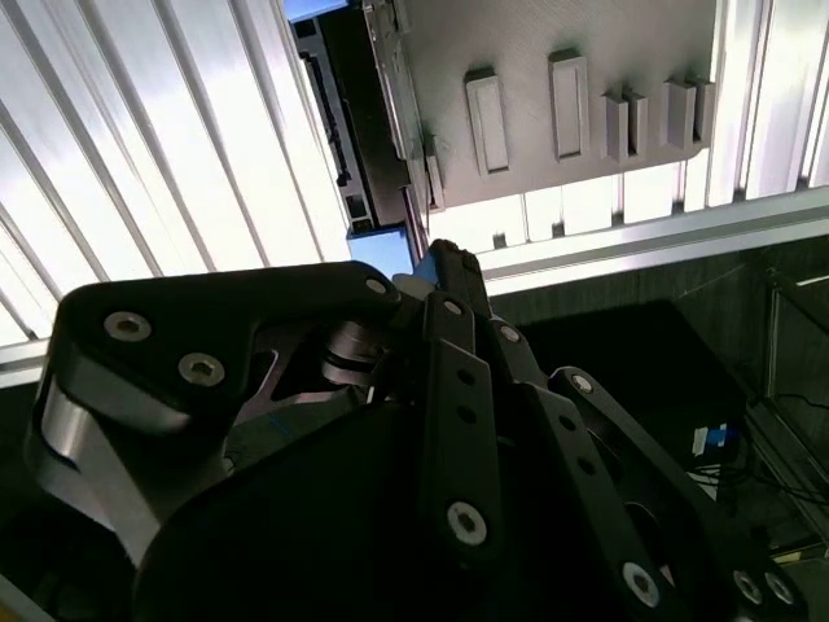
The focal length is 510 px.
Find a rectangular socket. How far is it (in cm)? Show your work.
Pixel: (482, 84)
Edges: (481, 74), (492, 173)
Apparent size = √((492 - 481)² + (173 - 74)²) = 100 px
True size ≈ 5.6 cm
Depth = focal length × true size / apparent size = 510 × 5.6 / 100 = 28.6 cm
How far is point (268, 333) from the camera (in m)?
0.091
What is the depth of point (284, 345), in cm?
9.8
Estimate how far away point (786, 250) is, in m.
1.233
